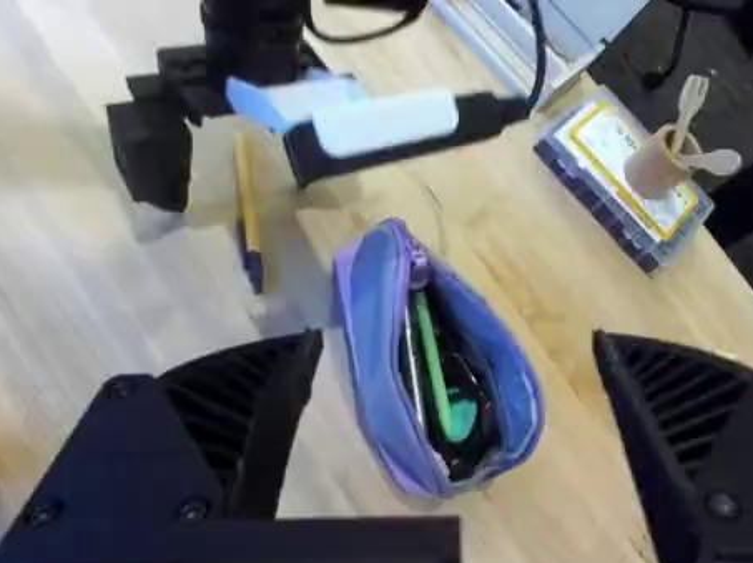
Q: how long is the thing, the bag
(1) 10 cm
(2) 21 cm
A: (2)
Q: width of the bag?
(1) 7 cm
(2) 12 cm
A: (2)
